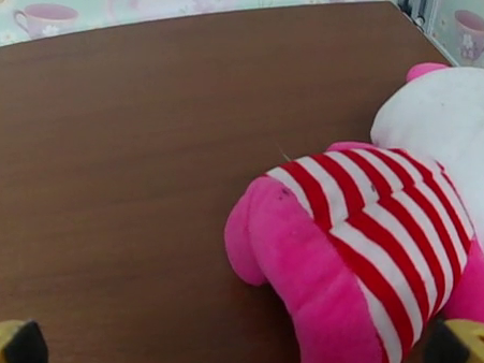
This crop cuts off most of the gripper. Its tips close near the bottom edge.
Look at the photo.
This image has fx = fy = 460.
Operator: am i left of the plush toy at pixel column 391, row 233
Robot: yes
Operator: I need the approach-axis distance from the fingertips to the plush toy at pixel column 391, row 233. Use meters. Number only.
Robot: 0.056
